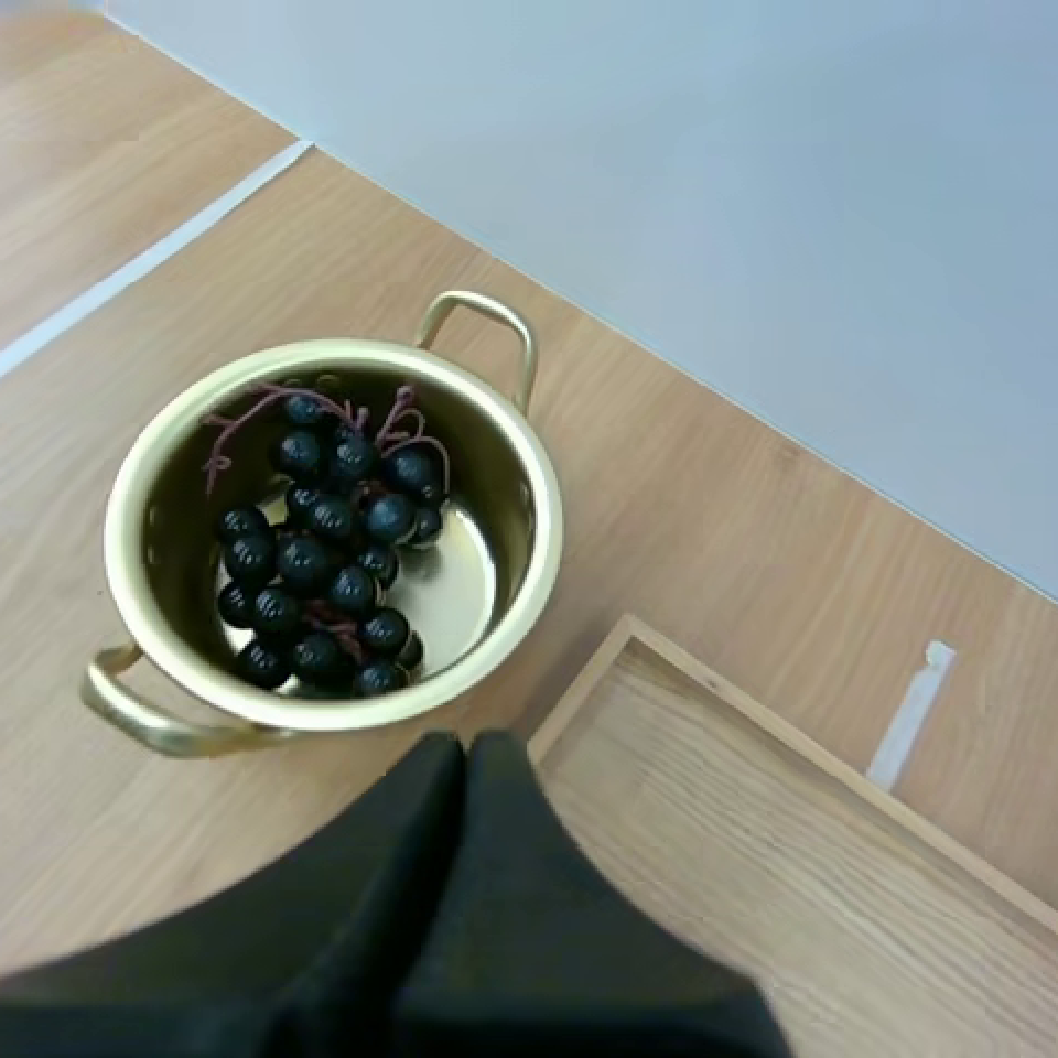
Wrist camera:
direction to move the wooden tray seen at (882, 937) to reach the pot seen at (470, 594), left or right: left
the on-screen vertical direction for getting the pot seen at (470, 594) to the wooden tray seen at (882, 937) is down
